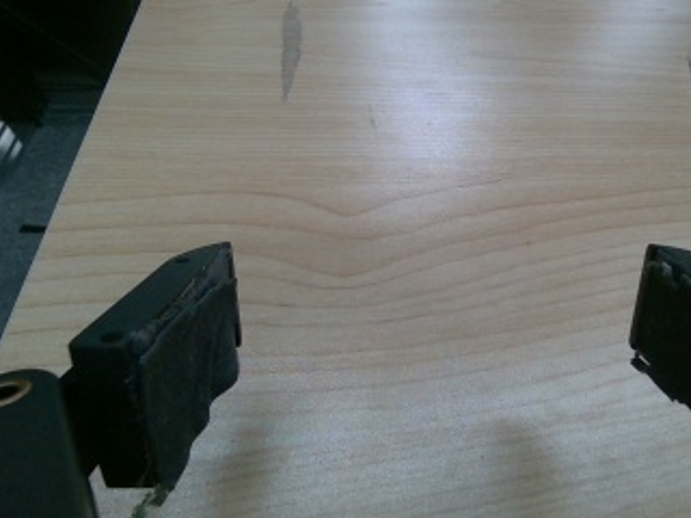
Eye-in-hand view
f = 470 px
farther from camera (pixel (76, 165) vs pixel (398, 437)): pixel (76, 165)
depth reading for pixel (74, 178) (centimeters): 16.3
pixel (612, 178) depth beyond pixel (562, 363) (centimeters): 4.8
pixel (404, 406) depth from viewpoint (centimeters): 11.5
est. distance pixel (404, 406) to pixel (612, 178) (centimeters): 12.4
